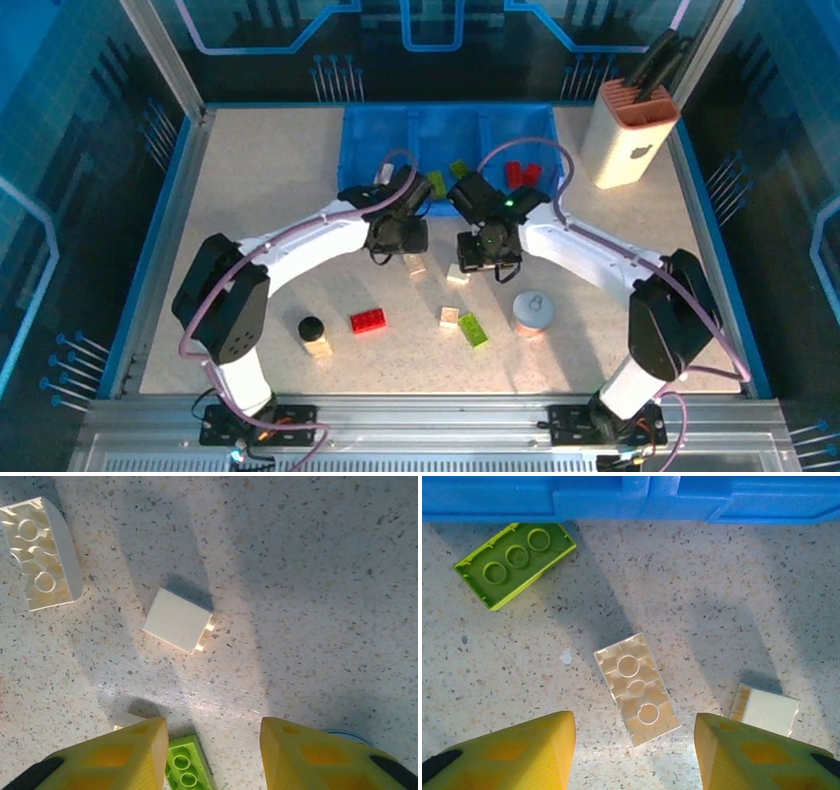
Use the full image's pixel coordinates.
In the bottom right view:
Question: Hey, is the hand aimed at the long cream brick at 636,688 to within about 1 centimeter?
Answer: nope

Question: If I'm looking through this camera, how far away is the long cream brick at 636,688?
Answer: around 15 centimeters

